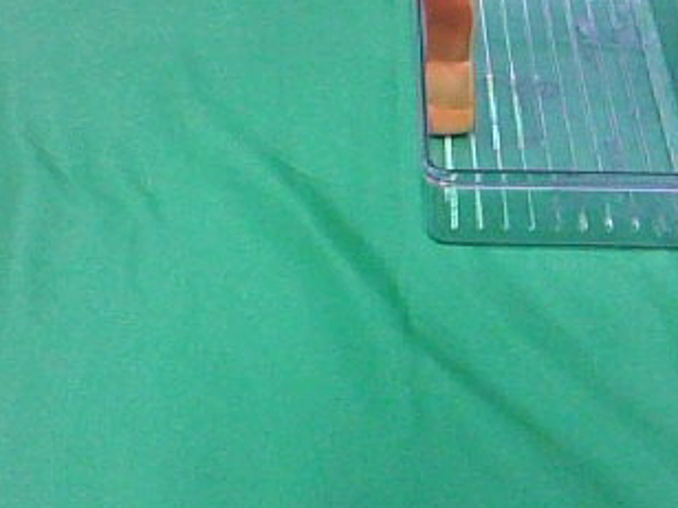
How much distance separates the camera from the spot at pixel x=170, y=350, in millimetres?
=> 421 mm
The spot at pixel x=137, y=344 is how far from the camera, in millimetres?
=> 423 mm
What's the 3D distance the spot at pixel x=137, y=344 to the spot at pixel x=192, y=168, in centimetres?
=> 9 cm
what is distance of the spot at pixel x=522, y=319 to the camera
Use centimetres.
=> 43 cm
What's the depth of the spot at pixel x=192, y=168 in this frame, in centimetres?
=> 48 cm
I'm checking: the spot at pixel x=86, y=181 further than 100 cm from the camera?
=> no
